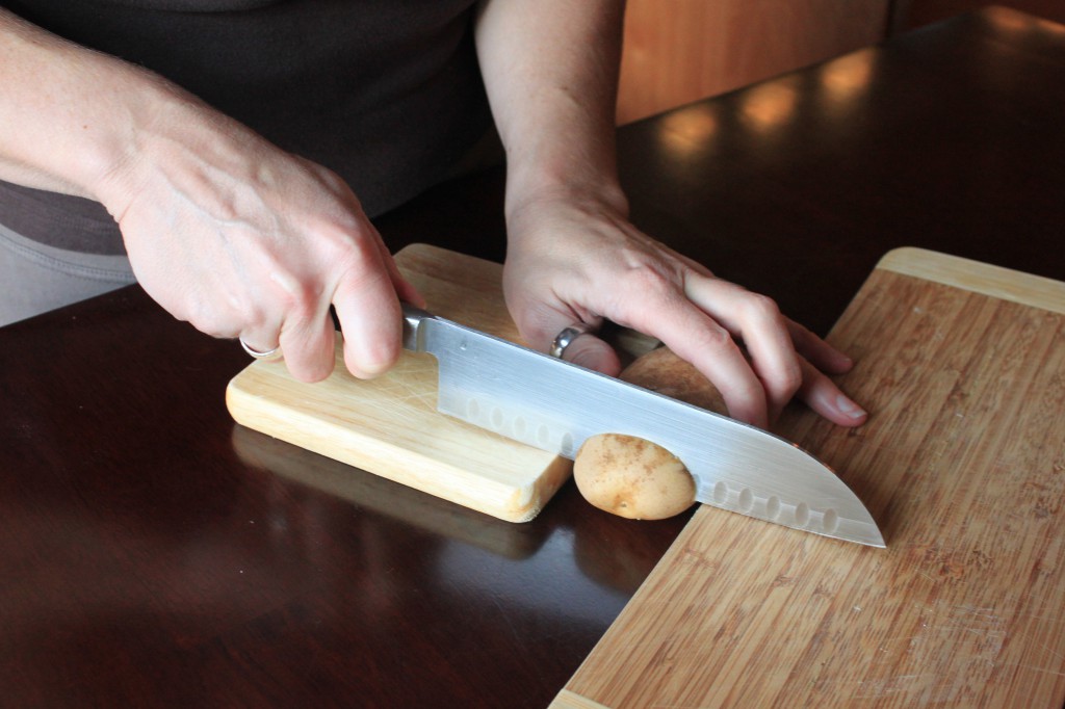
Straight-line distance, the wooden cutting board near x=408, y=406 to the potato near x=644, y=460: 4.4 inches.
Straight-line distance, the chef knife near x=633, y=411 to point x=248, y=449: 6.3 inches.
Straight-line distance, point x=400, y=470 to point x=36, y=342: 7.4 inches.
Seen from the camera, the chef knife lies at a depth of 22.5 inches.
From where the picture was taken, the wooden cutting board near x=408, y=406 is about 24.7 inches away.
